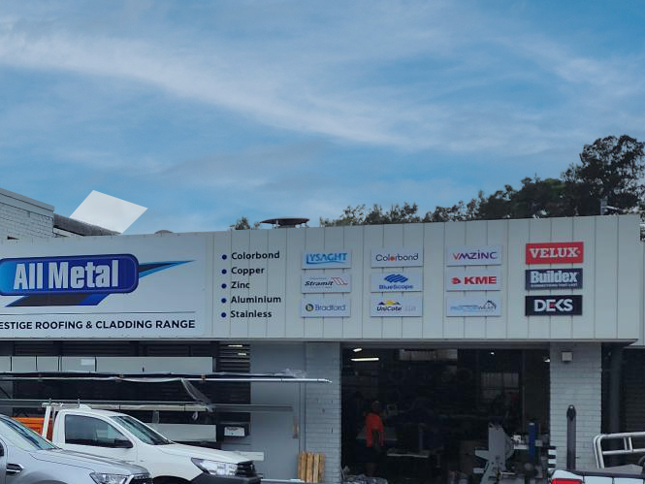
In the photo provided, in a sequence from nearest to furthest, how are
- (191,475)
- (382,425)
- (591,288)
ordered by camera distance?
(191,475) < (591,288) < (382,425)

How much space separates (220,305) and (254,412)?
1915mm

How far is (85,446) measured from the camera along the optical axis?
13966 mm

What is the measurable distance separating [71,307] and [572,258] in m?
8.55

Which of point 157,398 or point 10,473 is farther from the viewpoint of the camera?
point 157,398

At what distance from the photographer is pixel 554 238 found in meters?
16.4

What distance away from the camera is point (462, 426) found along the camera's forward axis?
66.3 feet

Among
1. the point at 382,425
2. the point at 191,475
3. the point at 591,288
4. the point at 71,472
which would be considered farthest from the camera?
the point at 382,425

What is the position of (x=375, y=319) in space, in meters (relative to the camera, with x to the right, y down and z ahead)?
(0.85, 1.25, 17.03)

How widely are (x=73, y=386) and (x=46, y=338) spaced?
105 centimetres

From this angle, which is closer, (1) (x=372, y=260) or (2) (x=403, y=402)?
(1) (x=372, y=260)

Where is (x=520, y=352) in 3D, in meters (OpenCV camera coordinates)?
(3.66, 2.07, 19.92)

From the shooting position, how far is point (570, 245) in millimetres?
16340

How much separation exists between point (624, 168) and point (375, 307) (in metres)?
37.5

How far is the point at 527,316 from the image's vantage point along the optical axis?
1643cm

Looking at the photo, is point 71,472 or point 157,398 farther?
point 157,398

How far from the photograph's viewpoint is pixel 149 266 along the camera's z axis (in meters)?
18.1

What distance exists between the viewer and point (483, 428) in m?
20.2

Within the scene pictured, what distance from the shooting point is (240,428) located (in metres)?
17.5

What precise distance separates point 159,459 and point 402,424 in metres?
7.47

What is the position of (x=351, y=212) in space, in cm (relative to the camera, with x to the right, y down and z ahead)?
(170, -172, 6356)

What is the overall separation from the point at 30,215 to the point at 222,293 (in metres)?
6.36

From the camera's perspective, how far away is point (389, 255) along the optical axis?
1701cm
